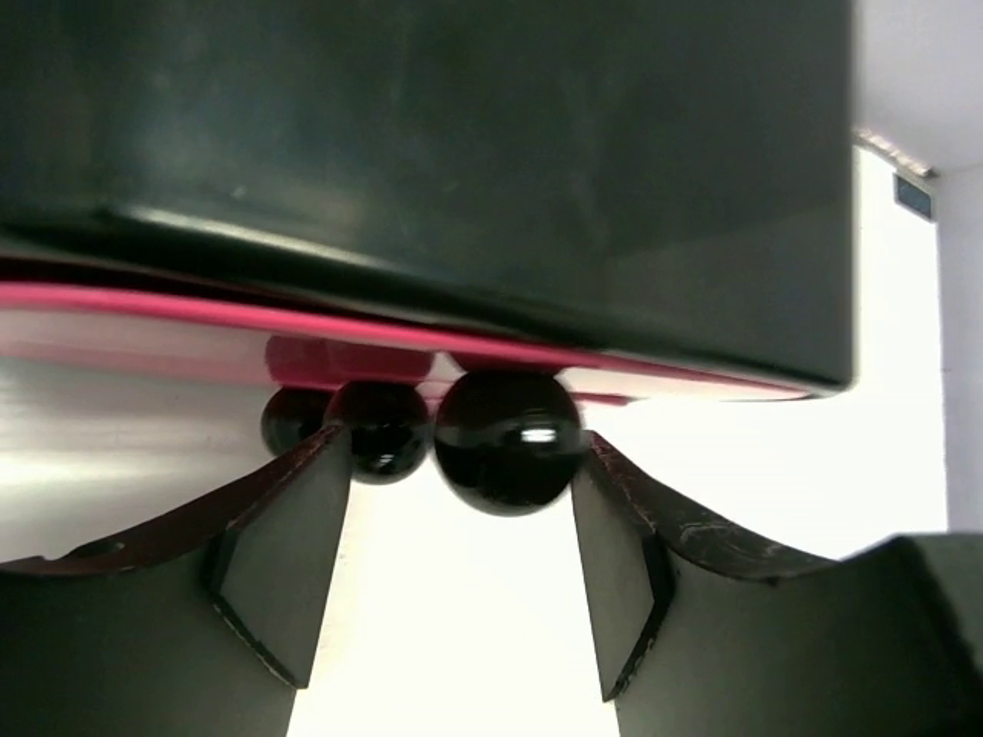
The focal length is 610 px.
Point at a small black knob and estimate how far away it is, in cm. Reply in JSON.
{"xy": [510, 438], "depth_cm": 11.8}
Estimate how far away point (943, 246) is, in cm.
69.6
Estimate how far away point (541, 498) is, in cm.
12.3
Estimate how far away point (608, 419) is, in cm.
35.4
